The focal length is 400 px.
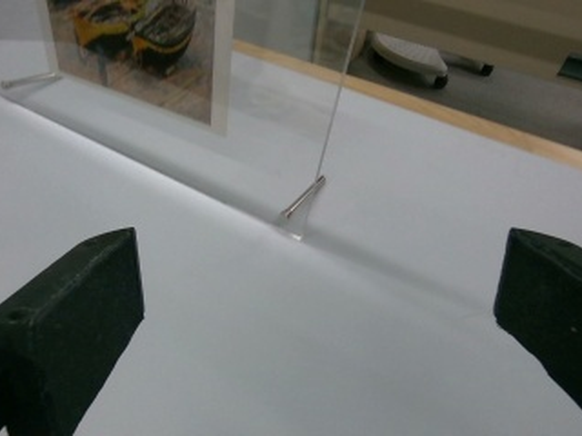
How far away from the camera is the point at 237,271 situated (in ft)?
0.837

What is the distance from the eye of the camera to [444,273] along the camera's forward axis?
0.271m

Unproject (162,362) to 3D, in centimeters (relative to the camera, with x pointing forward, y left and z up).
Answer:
(20.9, 6.8, -7.7)

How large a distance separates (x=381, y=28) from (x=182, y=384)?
56.32 inches

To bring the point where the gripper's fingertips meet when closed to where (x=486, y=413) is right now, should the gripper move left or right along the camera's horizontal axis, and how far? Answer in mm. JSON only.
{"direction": "right", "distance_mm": 95}

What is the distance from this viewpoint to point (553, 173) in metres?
0.369

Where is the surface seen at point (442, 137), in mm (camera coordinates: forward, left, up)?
(393, -150, 80)

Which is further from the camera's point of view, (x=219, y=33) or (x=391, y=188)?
(x=391, y=188)

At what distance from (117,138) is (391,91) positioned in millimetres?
328

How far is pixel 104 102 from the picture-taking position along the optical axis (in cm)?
38.2

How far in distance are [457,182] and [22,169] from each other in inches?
14.03

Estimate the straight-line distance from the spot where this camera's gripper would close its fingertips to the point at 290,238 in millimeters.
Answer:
168

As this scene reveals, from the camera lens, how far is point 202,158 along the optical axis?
33.4 centimetres

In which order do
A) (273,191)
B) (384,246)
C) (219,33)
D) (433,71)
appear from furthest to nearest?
(433,71)
(273,191)
(384,246)
(219,33)

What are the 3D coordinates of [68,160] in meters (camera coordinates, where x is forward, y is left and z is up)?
(0.317, 0.181, 0.047)

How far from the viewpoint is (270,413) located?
0.196 m

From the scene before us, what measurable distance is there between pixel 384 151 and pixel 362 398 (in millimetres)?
228

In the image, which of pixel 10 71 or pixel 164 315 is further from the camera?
pixel 10 71

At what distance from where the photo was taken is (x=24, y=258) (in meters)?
0.246

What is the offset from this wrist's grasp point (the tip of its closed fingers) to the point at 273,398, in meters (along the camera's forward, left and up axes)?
(0.089, 0.016, -0.086)

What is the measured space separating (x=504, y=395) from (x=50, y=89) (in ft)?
1.494

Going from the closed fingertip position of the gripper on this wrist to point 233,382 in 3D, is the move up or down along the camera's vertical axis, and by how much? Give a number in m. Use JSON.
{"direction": "down", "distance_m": 0.080}

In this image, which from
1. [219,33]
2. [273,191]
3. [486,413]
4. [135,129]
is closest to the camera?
[486,413]

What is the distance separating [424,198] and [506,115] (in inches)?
64.28

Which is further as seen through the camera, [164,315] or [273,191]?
[273,191]

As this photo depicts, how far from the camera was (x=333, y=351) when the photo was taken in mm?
223

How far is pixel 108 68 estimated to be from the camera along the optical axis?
292 mm
